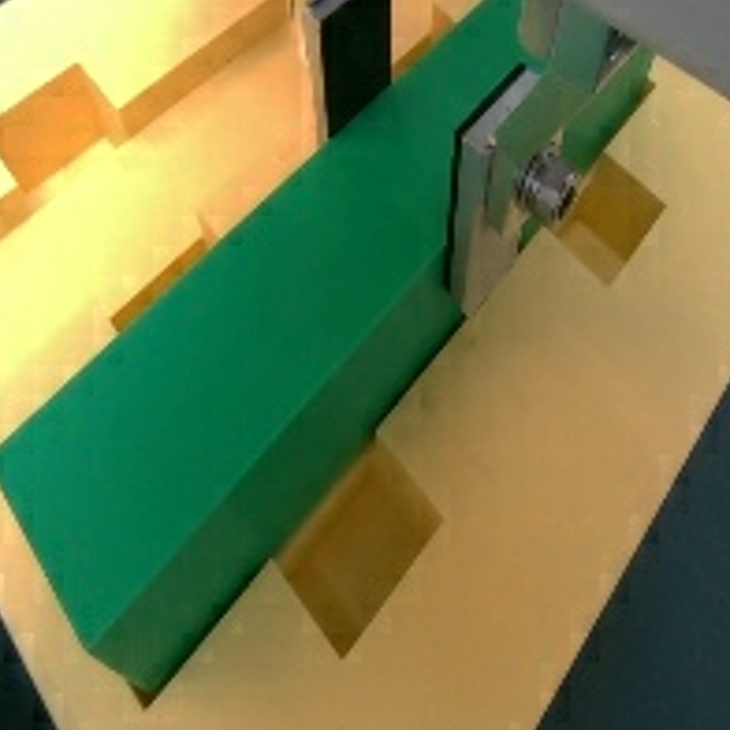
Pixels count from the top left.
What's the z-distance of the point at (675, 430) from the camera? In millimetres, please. 143 mm.
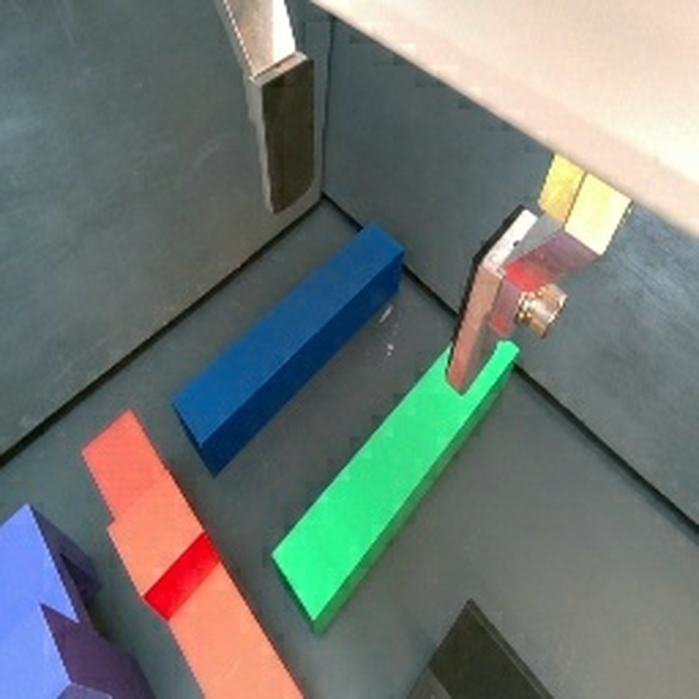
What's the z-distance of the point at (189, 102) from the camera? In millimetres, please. 356 mm.
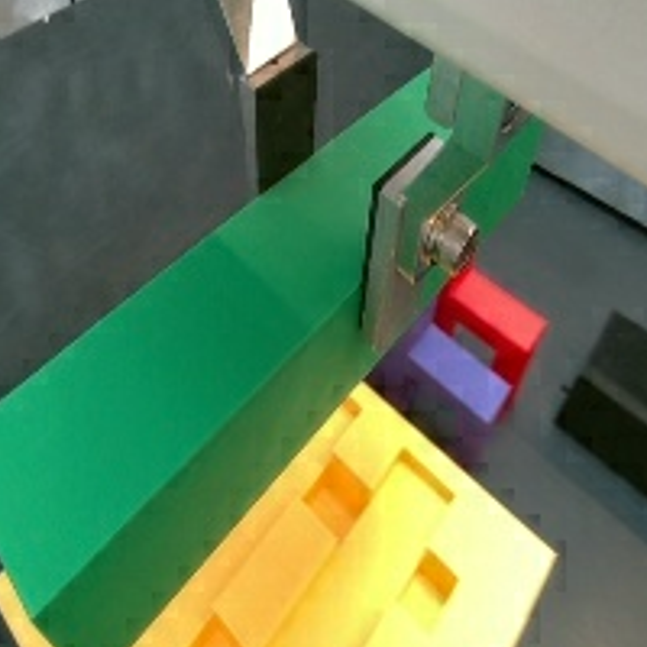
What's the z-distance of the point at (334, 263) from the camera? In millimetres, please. 131 mm.
